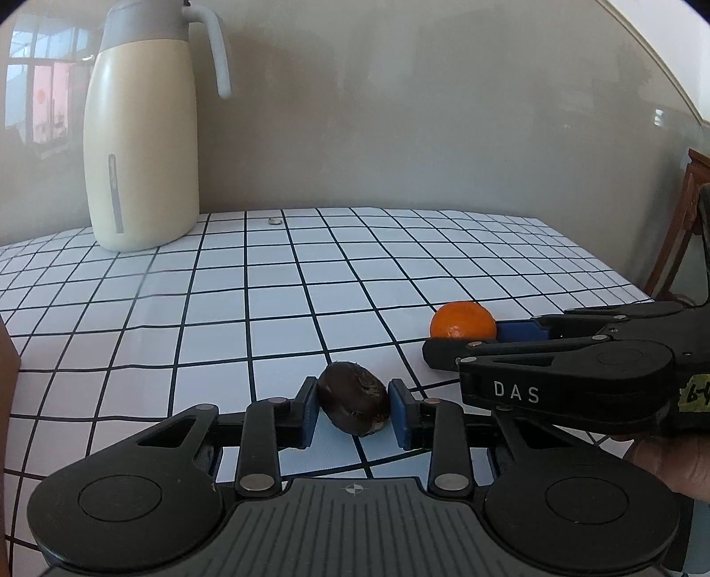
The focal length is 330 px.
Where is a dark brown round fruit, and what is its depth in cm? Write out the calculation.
Location: (353, 397)
Endpoints: (321, 374), (384, 424)
Span in the image = √((384 − 321)² + (424 − 374)²) = 80 px
Actual span ≈ 3.4 cm
Depth = focal length × actual span / span in the image = 330 × 3.4 / 80 = 14.0 cm
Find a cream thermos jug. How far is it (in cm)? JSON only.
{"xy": [141, 104], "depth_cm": 21.2}
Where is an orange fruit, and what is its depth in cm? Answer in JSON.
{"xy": [464, 319], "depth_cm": 19.1}
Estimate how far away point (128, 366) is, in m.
0.167
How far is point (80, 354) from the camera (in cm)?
16.4
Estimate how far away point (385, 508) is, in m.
0.054
